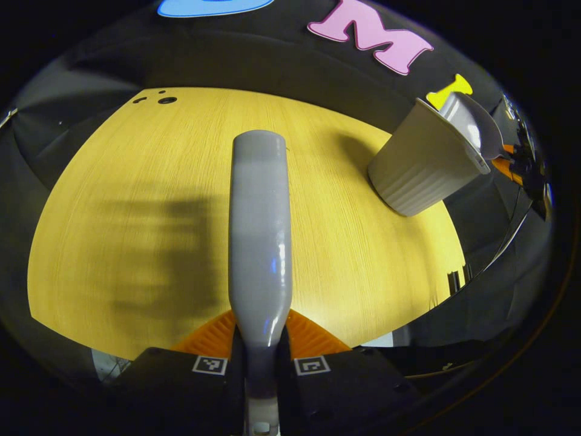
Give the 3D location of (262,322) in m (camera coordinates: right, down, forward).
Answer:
(-0.013, 0.066, 0.093)

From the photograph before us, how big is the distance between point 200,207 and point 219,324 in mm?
199

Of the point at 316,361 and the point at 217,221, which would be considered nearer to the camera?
the point at 316,361

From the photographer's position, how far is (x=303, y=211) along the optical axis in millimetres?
320

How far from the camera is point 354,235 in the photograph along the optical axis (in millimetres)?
335

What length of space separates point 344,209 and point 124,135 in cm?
49.0

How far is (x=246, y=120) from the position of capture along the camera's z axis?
40.0cm

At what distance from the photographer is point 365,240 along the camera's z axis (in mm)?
340

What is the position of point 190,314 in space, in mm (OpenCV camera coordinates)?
(-112, 128, 176)

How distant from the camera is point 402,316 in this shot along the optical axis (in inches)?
10.84

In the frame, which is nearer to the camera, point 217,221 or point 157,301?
point 157,301

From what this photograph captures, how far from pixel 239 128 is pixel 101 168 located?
30.1 cm

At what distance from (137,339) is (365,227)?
1.371 feet

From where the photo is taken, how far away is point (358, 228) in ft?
1.14

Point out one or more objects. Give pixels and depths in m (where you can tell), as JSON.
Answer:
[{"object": "white ribbed garbage bin", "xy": [425, 166]}, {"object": "grey dustpan", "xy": [470, 121]}, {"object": "black cloth wall", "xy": [268, 55]}, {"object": "yellow desktop", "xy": [128, 200], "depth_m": 0.210}, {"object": "grey broom", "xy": [259, 231], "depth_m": 0.107}]

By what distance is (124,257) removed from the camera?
17.3 cm

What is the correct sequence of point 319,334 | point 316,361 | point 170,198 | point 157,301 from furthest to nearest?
point 170,198
point 157,301
point 319,334
point 316,361

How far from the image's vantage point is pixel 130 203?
0.21m
